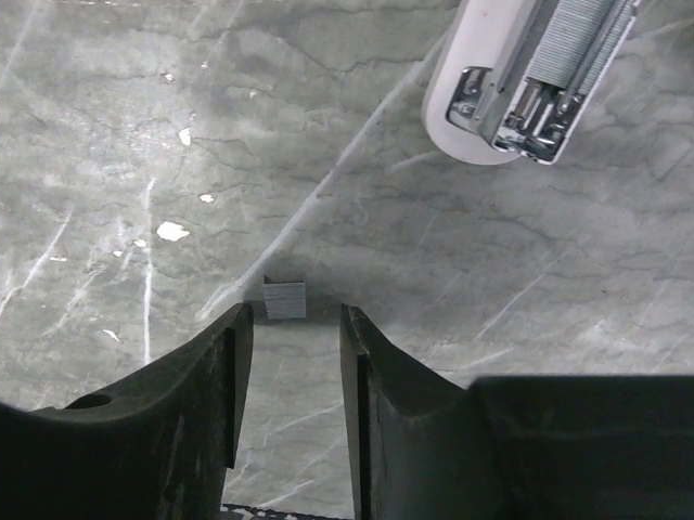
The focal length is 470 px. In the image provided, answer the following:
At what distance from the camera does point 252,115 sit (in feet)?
0.385

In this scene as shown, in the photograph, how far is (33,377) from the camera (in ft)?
0.518

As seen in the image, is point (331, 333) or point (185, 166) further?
point (331, 333)

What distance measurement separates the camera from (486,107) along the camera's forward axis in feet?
0.325

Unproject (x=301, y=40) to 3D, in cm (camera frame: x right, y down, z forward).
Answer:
(-1.1, -5.1, 10.9)

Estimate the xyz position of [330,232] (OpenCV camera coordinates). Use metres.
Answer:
(-0.005, -0.008, 0.137)

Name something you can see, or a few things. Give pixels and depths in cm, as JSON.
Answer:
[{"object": "white stapler", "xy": [529, 76], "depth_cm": 9.5}]

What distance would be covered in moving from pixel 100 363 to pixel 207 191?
78 mm

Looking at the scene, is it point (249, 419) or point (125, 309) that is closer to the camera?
point (125, 309)

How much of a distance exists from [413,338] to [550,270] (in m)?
0.049

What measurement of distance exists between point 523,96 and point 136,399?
0.091m

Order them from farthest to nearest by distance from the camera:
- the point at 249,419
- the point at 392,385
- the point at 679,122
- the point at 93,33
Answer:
the point at 249,419 > the point at 679,122 > the point at 93,33 > the point at 392,385

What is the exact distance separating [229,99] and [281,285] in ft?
0.189

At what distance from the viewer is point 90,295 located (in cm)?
14.2

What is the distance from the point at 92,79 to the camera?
0.356 ft

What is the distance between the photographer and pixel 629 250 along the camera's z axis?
0.496ft

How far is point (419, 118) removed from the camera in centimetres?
12.2

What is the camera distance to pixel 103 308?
0.145m
